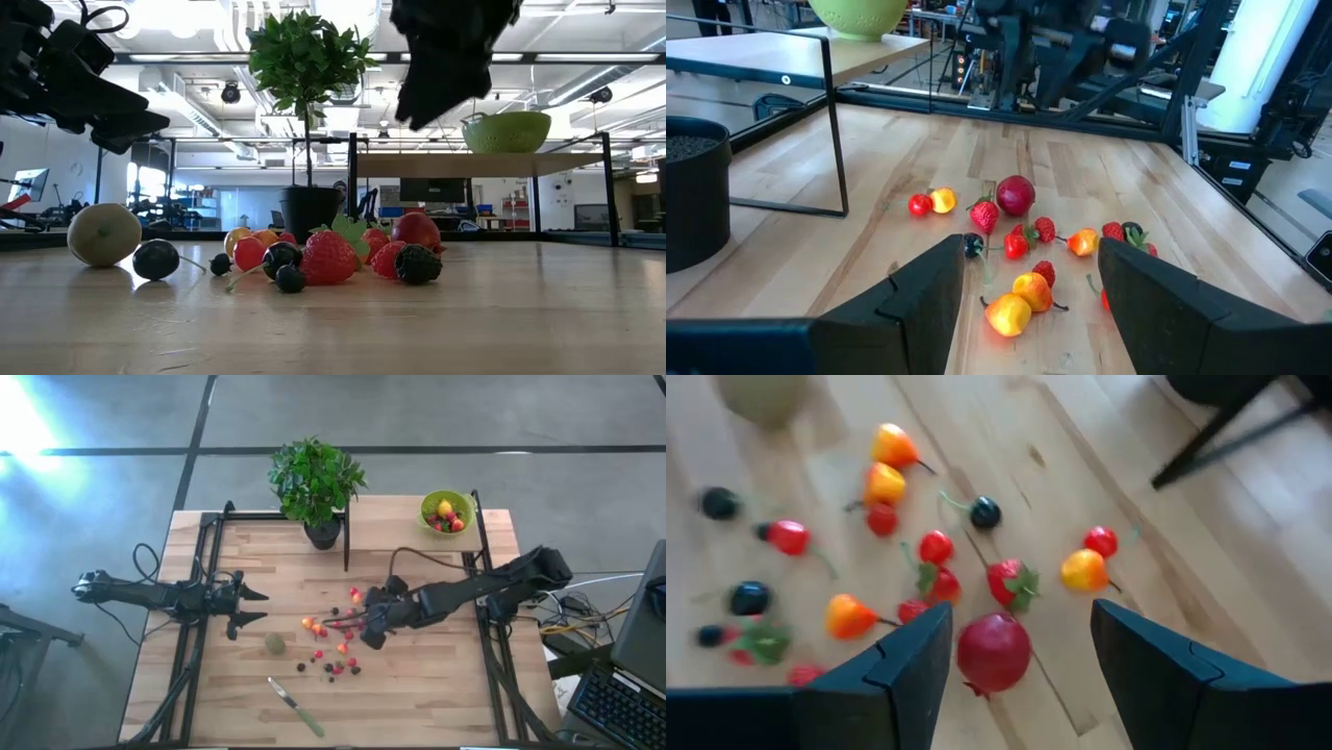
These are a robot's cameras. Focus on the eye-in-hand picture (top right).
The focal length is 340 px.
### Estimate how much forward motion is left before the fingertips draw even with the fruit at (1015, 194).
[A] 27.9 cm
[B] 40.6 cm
[A]

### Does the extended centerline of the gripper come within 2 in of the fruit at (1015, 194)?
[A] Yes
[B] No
[B]

